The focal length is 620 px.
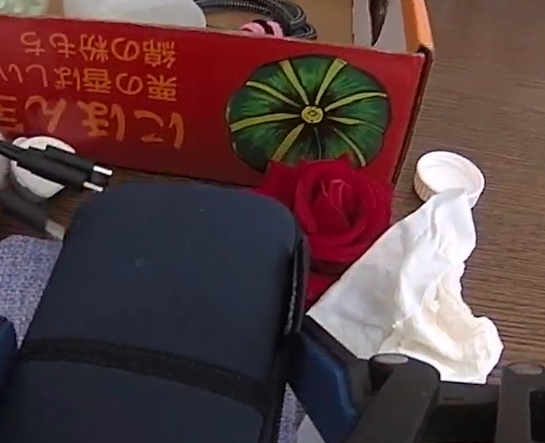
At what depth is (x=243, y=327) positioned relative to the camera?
0.125 meters

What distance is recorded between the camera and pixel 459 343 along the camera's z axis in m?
0.186

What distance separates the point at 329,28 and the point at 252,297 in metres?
0.271

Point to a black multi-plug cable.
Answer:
(17, 155)

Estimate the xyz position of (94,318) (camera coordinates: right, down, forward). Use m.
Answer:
(-0.036, 0.020, 0.121)

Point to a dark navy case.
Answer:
(175, 314)

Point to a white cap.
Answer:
[449,176]

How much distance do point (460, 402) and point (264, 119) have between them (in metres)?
0.155

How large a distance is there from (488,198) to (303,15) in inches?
5.96

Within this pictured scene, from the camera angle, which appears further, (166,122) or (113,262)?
(166,122)

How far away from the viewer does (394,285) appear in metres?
0.184

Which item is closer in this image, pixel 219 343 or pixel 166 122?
pixel 219 343

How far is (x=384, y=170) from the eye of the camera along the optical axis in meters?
0.239

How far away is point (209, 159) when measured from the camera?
0.245 m

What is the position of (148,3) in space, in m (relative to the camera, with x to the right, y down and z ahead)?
(-0.046, -0.084, 0.226)

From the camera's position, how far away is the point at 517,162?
0.949 ft

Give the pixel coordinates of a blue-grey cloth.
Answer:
(8,281)

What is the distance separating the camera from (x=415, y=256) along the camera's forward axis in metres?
0.186

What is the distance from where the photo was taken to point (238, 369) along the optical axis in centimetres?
11.9

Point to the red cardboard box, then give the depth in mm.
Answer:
(84, 101), 230 mm

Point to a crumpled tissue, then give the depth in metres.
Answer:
[418,297], 0.185 metres
